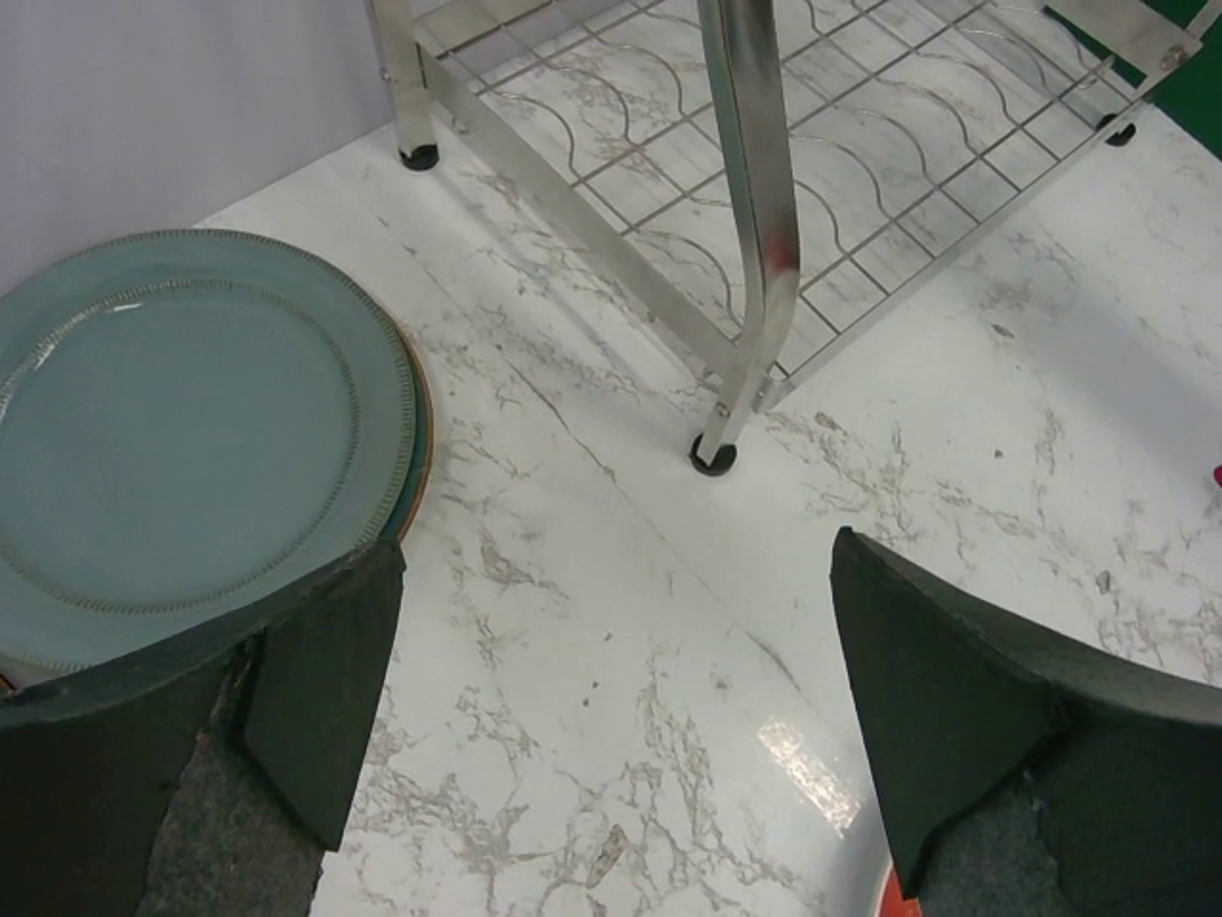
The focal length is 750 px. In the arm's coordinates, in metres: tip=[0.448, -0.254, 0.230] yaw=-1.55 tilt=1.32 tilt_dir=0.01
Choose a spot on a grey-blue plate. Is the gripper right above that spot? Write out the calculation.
Grey-blue plate: at (210, 392)
Going straight down, the gripper lands at: (597, 703)
Gap right in the picture: about -0.191 m
Gap up in the picture: about 0.138 m
Picture right, in the arm's axes = (cos(yaw), sin(yaw)) = (cos(-1.55), sin(-1.55)) = (0.021, -1.000)
Picture up, in the arm's axes = (-sin(yaw), cos(yaw)) = (1.000, 0.021)
Move = gap right * picture right + gap up * picture up = -0.191 * (0.021, -1.000) + 0.138 * (1.000, 0.021) = (0.134, 0.194) m
Target = tip + move = (0.448, -0.254) + (0.134, 0.194) = (0.582, -0.060) m
Length of the move = sqrt(0.134^2 + 0.194^2) = 0.236 m
Lined up (within 0.02 m)? 0.236 >= 0.02, so no
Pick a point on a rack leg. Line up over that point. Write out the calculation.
Rack leg: at (417, 132)
Going straight down, the gripper lands at: (597, 703)
Gap right in the picture: about -0.111 m
Gap up in the picture: about 0.316 m
Picture right, in the arm's axes = (cos(yaw), sin(yaw)) = (cos(-1.55), sin(-1.55)) = (0.021, -1.000)
Picture up, in the arm's axes = (-sin(yaw), cos(yaw)) = (1.000, 0.021)
Move = gap right * picture right + gap up * picture up = -0.111 * (0.021, -1.000) + 0.316 * (1.000, 0.021) = (0.314, 0.118) m
Target = tip + move = (0.448, -0.254) + (0.314, 0.118) = (0.762, -0.136) m
Length of the move = sqrt(0.314^2 + 0.118^2) = 0.335 m
Lined up already (within 0.02 m)? 0.335 >= 0.02, so no
